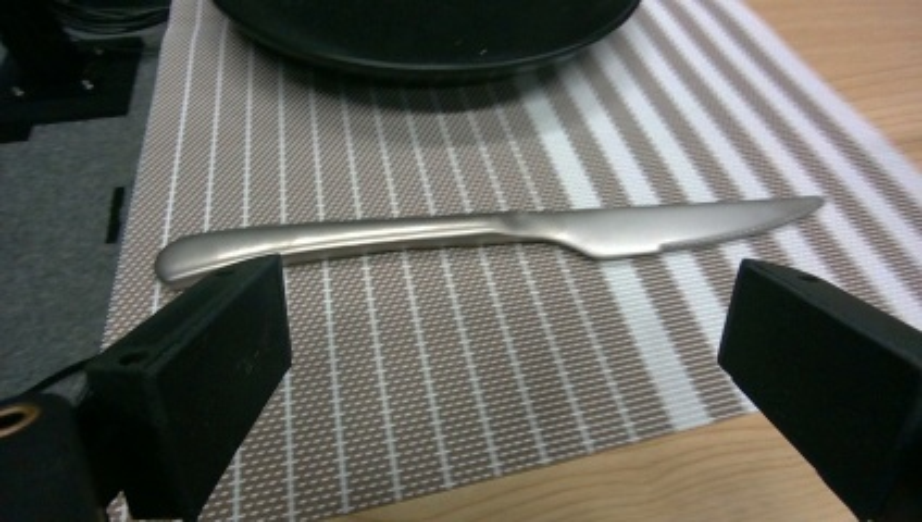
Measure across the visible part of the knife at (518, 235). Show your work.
Physical span ≈ 22.4 cm
Opposite edges: (154, 261), (809, 216)
Apparent span = sqrt((809 - 154)^2 + (261 - 216)^2) = 657 px
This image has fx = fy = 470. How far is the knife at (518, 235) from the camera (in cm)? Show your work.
Depth = focal length * physical span / apparent span = 470 * 22.4 / 657 = 16.0 cm
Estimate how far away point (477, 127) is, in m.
0.193
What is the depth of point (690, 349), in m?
0.141
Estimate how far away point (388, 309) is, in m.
0.143
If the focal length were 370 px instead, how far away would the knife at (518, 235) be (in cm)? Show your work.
Depth = focal length * physical span / apparent span = 370 * 22.4 / 657 = 12.6 cm
